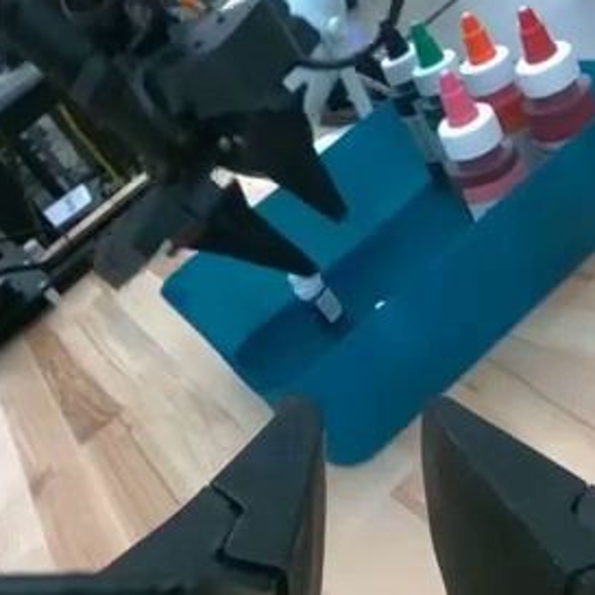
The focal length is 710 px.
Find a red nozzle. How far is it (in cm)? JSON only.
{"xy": [537, 44], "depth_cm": 33.6}
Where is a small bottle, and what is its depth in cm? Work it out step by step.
Location: (556, 88)
Edges: (528, 8), (571, 136)
Size in the image = √((571 - 528)² + (136 - 8)²) = 135 px
Actual size ≈ 6.5 cm
Depth = focal length × actual size / size in the image = 710 × 6.5 / 135 = 34.2 cm
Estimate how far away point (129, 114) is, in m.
0.344
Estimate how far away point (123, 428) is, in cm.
47.8
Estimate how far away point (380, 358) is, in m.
0.319
